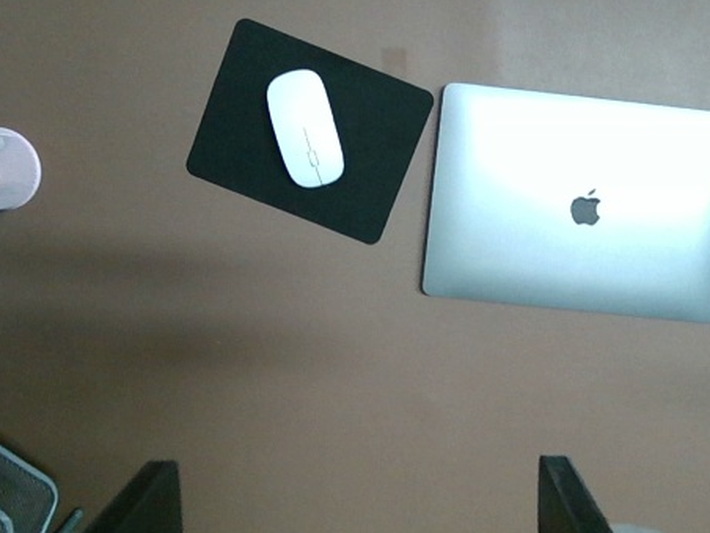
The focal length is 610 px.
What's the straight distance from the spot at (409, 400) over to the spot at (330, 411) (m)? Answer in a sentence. In the real scene, the spot at (409, 400) and the spot at (330, 411) are separated by 0.083 metres, point to point.
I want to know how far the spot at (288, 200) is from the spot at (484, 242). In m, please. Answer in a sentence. The estimated distance from the spot at (484, 242) to the spot at (288, 200) is 0.200 metres.
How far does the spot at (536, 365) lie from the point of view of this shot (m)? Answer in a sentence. From the lens, the spot at (536, 365) is about 0.621 metres away.
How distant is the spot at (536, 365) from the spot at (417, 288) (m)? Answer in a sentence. Taking depth into account, the spot at (417, 288) and the spot at (536, 365) are 0.148 metres apart.
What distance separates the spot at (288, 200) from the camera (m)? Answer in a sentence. The spot at (288, 200) has a depth from the camera of 0.614 metres.
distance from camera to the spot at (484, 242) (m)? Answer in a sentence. Relative to the camera, the spot at (484, 242) sits at a depth of 0.599 metres.
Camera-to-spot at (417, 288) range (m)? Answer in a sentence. The spot at (417, 288) is at a depth of 0.618 metres.
